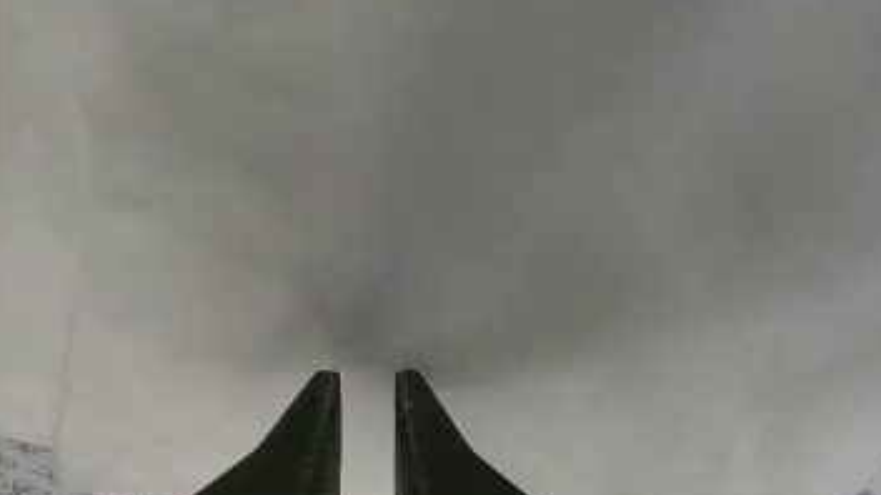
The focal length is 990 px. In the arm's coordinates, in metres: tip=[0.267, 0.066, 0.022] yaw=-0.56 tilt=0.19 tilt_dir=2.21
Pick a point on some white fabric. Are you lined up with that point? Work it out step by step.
White fabric: at (636, 46)
Going straight down, the gripper lands at: (373, 353)
Gap right in the picture: about 0.029 m
Gap up in the picture: about 0.059 m
Picture right, in the arm's axes = (cos(yaw), sin(yaw)) = (cos(-0.56), sin(-0.56)) = (0.847, -0.531)
Picture up, in the arm's axes = (-sin(yaw), cos(yaw)) = (0.531, 0.847)
Move = gap right * picture right + gap up * picture up = 0.029 * (0.847, -0.531) + 0.059 * (0.531, 0.847) = (0.056, 0.035) m
Goal = tip + move = (0.267, 0.066) + (0.056, 0.035) = (0.323, 0.101) m
Length of the move = sqrt(0.056^2 + 0.035^2) = 0.066 m
Lined up (within 0.02 m)? 0.066 >= 0.02, so no
